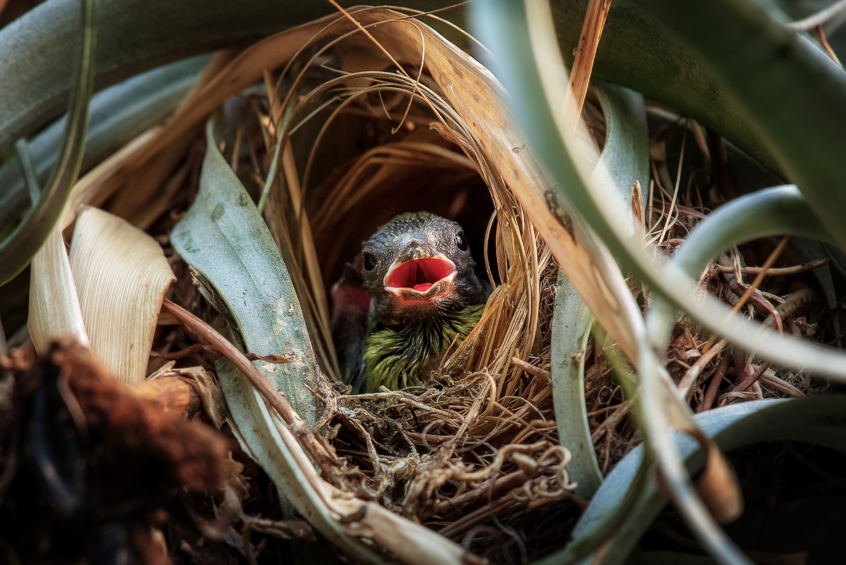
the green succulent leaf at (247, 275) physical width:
0.019 m
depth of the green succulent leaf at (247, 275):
0.175 m
